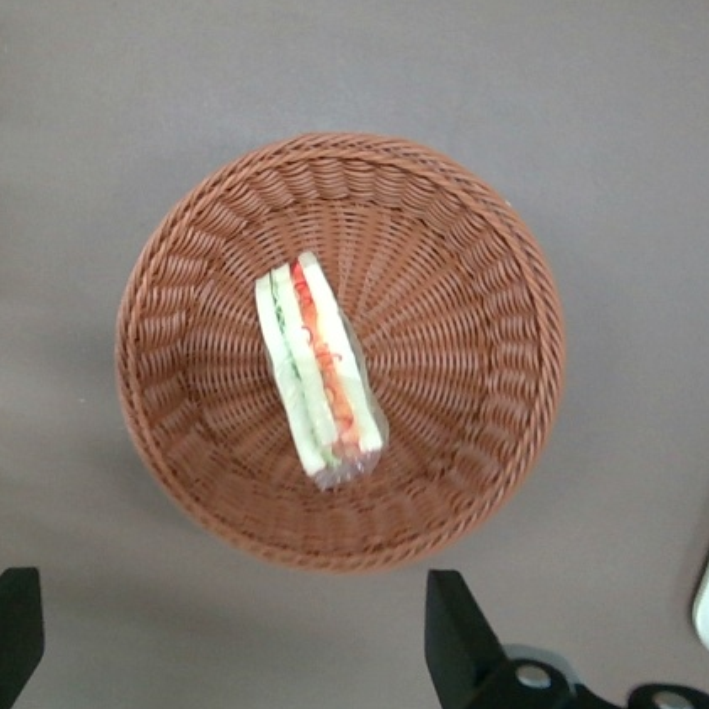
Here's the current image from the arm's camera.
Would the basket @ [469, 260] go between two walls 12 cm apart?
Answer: Nope
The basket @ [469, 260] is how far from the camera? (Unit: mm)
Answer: 447 mm
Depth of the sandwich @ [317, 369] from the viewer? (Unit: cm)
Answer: 39.1 cm
